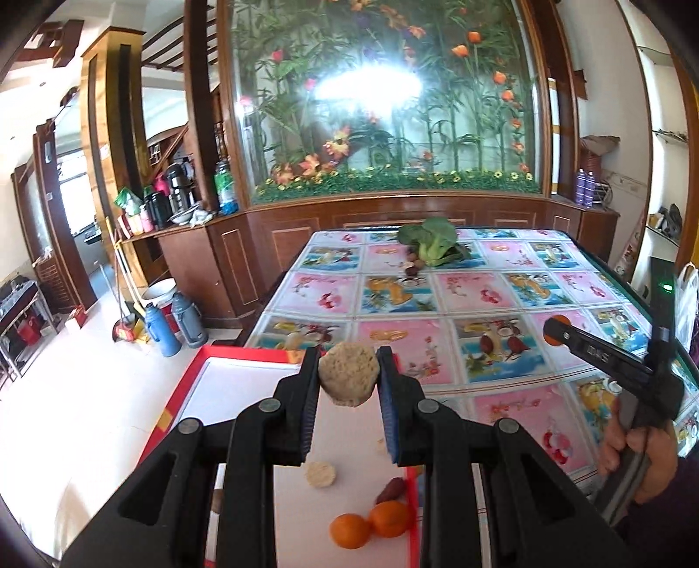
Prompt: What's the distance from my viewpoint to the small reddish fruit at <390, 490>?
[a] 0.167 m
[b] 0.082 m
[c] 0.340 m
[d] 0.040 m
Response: a

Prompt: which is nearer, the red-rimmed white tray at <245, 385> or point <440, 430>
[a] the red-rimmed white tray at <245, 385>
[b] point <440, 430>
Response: b

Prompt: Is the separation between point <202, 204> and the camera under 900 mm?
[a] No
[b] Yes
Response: a

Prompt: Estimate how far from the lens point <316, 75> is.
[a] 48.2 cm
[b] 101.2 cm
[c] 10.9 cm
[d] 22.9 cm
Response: b

